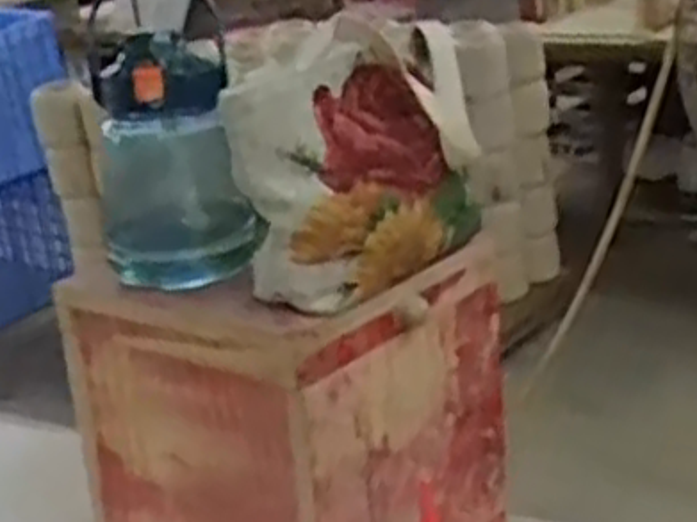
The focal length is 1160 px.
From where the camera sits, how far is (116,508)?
933 mm

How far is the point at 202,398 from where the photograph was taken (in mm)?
827

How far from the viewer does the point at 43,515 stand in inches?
48.47

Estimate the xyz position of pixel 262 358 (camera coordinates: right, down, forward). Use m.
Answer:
(-0.057, 0.066, 0.773)

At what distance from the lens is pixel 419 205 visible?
2.670 ft

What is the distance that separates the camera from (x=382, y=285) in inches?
32.03

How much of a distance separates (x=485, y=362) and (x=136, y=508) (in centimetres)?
30.5

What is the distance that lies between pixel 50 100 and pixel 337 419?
1.849 m

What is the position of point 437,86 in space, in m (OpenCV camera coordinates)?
(0.064, -0.126, 0.834)

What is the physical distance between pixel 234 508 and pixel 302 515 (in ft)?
0.225

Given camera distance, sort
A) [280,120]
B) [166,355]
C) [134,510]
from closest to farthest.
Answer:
[280,120]
[166,355]
[134,510]

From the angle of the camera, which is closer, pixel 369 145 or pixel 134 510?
pixel 369 145

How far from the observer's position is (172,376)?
2.743 ft

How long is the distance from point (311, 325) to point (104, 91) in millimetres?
243

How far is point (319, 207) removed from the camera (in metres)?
0.759

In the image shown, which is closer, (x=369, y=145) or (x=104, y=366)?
(x=369, y=145)

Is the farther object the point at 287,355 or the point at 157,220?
the point at 157,220

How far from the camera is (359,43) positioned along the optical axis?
2.590ft

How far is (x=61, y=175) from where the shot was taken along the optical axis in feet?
8.617

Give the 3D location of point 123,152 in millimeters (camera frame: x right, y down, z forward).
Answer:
(-167, -81, 862)

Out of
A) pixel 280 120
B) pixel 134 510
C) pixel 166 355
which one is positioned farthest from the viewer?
pixel 134 510

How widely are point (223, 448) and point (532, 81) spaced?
6.639ft

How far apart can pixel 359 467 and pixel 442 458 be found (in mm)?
108
